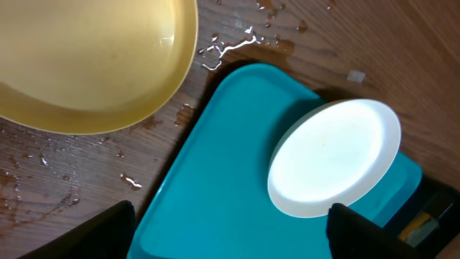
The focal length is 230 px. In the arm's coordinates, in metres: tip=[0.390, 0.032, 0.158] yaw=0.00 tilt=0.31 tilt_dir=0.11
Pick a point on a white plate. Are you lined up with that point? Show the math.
White plate: at (334, 153)
Going straight down, the gripper lands at: (182, 99)
Error right in the image ≈ 0.200 m
Error up in the image ≈ -0.092 m
Image right, in the arm's axes = (cos(yaw), sin(yaw)) = (cos(0.00), sin(0.00)) = (1.000, 0.000)
Image up, in the arm's axes = (-sin(yaw), cos(yaw)) = (0.000, 1.000)
Move = error right * image right + error up * image up = 0.200 * (1.000, 0.000) + (-0.092) * (0.000, 1.000) = (0.200, -0.092) m
Goal = tip + move = (0.390, 0.032) + (0.200, -0.092) = (0.590, -0.060) m
Distance to move = sqrt(0.200^2 + (-0.092)^2) = 0.220 m
Lined up (within 0.02 m)? 0.220 >= 0.02, so no
